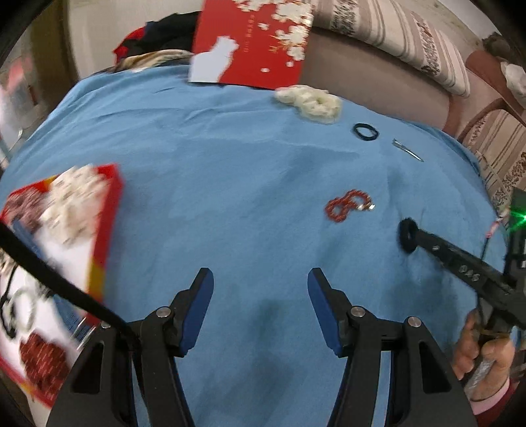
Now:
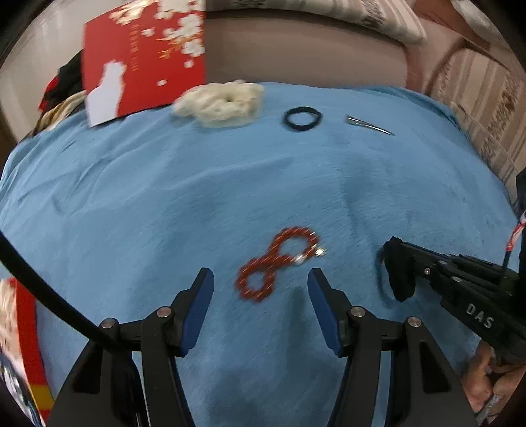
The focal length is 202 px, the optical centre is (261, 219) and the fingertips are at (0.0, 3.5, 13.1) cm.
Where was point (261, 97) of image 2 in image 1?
[341, 108]
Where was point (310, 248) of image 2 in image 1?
[366, 204]
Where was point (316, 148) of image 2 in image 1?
[373, 153]
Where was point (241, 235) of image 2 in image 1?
[330, 184]
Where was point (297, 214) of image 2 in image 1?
[360, 184]
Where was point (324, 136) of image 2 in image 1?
[379, 148]
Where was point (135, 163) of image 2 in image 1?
[250, 121]
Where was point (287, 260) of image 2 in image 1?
[354, 205]
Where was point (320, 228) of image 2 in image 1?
[372, 196]
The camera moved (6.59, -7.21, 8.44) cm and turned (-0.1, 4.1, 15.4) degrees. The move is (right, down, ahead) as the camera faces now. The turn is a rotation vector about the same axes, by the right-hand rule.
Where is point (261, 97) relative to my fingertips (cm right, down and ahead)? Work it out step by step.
Same point in image 1: (341, 108)
Lens distortion: too large to triangulate
Estimated depth ≈ 24.5 cm
Right of the camera ≈ 0.0 cm
Down from the camera ≈ -17.1 cm
From the fingertips = (right, down, depth) − fingertips = (0.0, -17.1, 24.5) − (0.0, 3.5, 13.1) = (0.0, -20.6, 11.4) cm
Would the fingertips close on that exact spot? no
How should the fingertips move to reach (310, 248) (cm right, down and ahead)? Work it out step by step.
Same point in image 1: (366, 204)
Lens distortion: too large to triangulate
Estimated depth ≈ 14.5 cm
Right of the camera = (x − centre x) × depth ÷ focal length = (310 − 261) × 14.5 ÷ 202 = 3.5 cm
Down from the camera = (y − centre y) × depth ÷ focal length = (248 − 219) × 14.5 ÷ 202 = 2.1 cm
From the fingertips = (right, down, depth) − fingertips = (3.5, 2.1, 14.5) − (0.0, 3.5, 13.1) = (3.5, -1.4, 1.4) cm
Would the fingertips close on that exact spot? no
